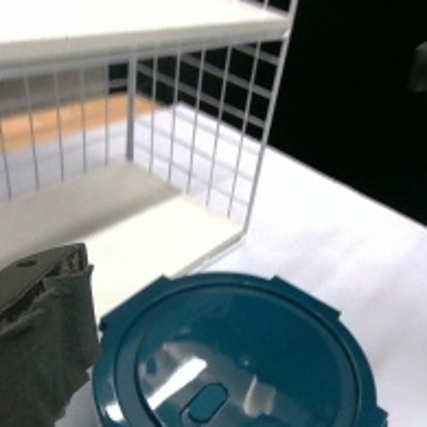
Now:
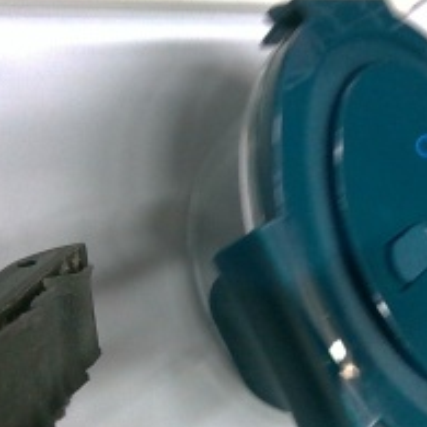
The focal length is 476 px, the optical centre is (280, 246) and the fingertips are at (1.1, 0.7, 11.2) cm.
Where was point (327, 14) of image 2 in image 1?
[123, 312]
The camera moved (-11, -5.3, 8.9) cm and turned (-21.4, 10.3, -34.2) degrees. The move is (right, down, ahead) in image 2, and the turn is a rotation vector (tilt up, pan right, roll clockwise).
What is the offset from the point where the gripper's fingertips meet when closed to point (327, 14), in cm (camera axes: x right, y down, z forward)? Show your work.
Same point in image 1: (123, 312)
Lens distortion: small
Corrected for the turn = (123, 312) rotated by (21.4, -10.3, 34.2) degrees = (57, -4)
Disparity in x = 57 - 327 = -270 px
Pixels from centre = 57 - 280 = -223 px
Depth = (focal length · move right - pixels from centre · move ahead) / disparity = (476 · (-11) - (-223) · 8.9) / (-270) = (-5236 - (-1984.7)) / (-270) = -3251.3 / (-270) = 12.0 cm
Right of the camera = (x - centre x) · depth / focal length = (327 - 280) · 12.0 / 476 = 1.2 cm
Down from the camera = (y - centre y) · depth / focal length = (14 - 246) · 12.0 / 476 = -5.8 cm
From the fingertips = (right, down, depth) - fingertips = (1.2, -5.8, 12.0) - (1.1, 0.7, 11.2) = (0.1, -6.5, 0.8) cm
Between the fingers? no
